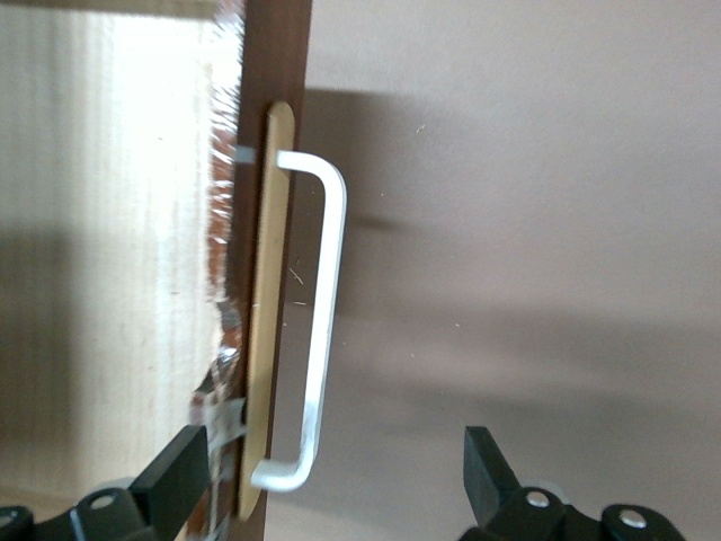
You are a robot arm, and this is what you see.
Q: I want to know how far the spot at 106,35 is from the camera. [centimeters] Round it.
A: about 22 centimeters
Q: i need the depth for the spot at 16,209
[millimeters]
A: about 246 millimeters
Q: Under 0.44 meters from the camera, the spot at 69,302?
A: yes
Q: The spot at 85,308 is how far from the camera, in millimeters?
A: about 252 millimeters
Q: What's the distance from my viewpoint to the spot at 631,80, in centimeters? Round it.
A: about 28 centimeters
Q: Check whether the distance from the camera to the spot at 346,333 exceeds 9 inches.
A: yes
